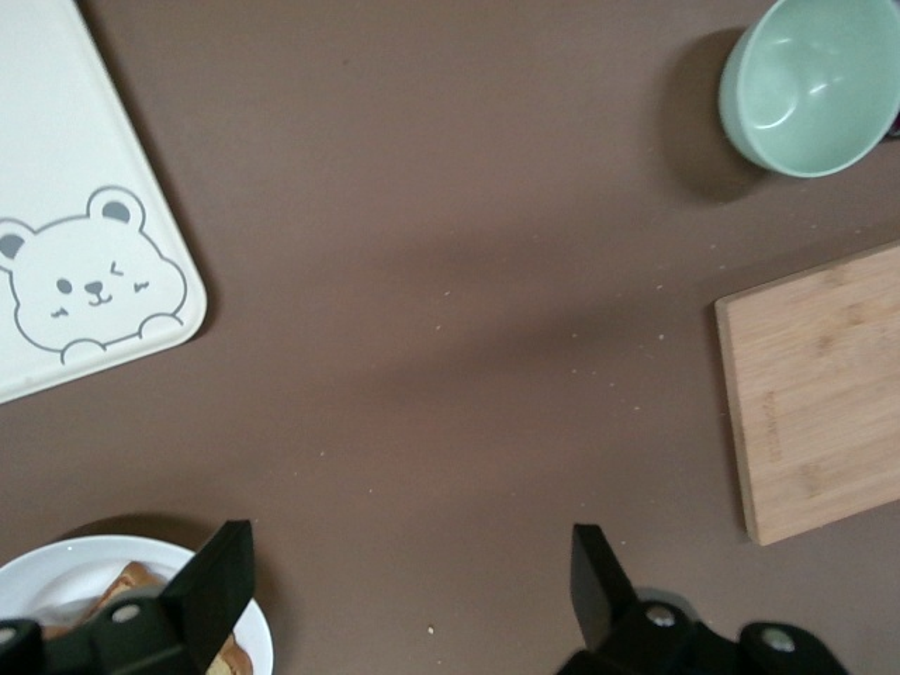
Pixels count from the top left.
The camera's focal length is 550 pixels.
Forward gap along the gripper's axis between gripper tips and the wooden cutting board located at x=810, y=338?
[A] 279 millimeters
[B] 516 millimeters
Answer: [A] 279 millimeters
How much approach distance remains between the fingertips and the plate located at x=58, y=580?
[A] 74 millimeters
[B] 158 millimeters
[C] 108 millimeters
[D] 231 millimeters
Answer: [D] 231 millimeters
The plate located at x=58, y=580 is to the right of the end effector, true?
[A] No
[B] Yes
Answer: [A] No
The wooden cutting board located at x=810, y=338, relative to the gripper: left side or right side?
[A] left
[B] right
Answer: [B] right
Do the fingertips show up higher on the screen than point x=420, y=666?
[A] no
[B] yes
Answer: [B] yes
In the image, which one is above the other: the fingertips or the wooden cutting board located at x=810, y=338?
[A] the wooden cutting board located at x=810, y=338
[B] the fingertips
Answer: [A] the wooden cutting board located at x=810, y=338
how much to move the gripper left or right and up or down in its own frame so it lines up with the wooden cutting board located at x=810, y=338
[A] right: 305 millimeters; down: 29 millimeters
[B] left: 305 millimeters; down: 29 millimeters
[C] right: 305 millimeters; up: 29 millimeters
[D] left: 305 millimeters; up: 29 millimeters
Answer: [C] right: 305 millimeters; up: 29 millimeters
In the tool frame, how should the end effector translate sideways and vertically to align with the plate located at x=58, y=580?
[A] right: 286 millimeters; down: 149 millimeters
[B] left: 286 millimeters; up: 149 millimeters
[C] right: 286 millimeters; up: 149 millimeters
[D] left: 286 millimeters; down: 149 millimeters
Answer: [D] left: 286 millimeters; down: 149 millimeters
